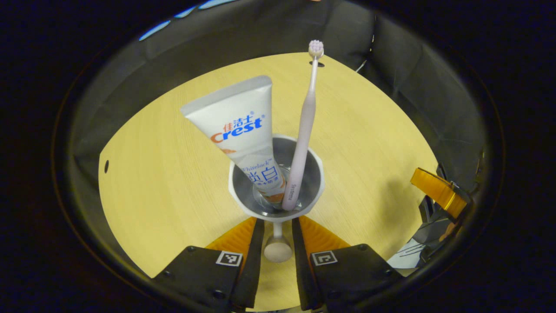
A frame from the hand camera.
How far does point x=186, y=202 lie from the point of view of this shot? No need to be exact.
8 inches.
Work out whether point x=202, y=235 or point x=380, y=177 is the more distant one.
Point x=380, y=177.
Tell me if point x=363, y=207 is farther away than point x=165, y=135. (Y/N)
N.
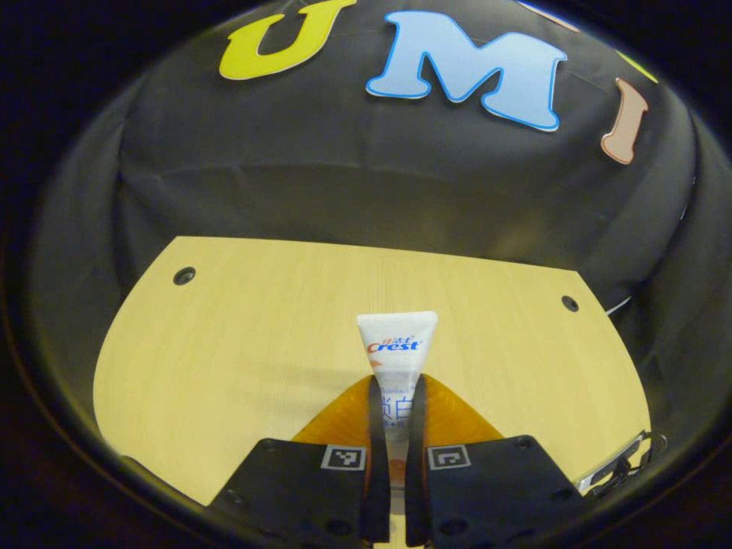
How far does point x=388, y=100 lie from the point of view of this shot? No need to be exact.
15 inches.
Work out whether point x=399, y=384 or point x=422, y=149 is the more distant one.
Point x=422, y=149.
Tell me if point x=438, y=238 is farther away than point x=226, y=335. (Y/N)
Y.
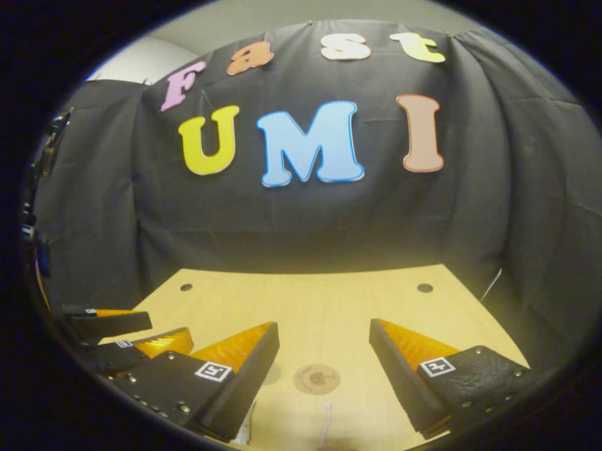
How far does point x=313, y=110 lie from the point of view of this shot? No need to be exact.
22 inches.
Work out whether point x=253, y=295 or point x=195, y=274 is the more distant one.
Point x=195, y=274.
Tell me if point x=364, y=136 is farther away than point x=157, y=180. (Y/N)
N.
